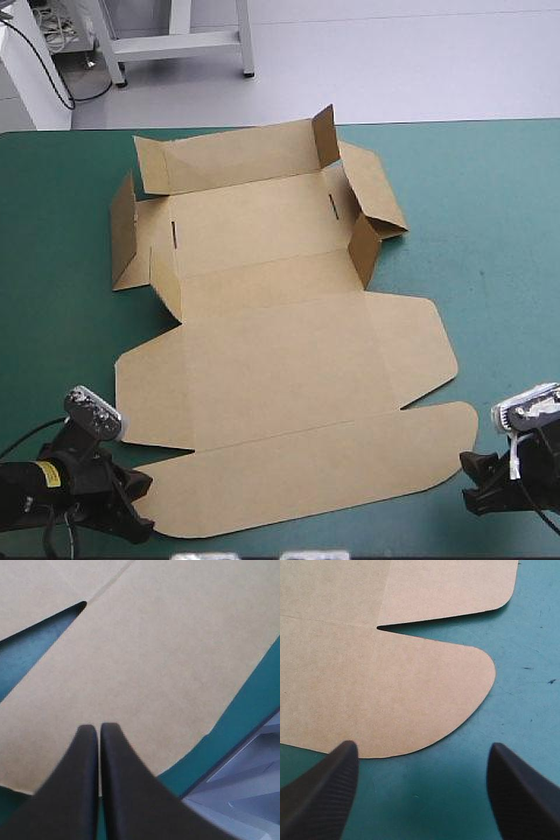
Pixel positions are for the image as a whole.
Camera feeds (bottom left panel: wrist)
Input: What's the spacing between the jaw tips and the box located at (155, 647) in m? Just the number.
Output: 0.10
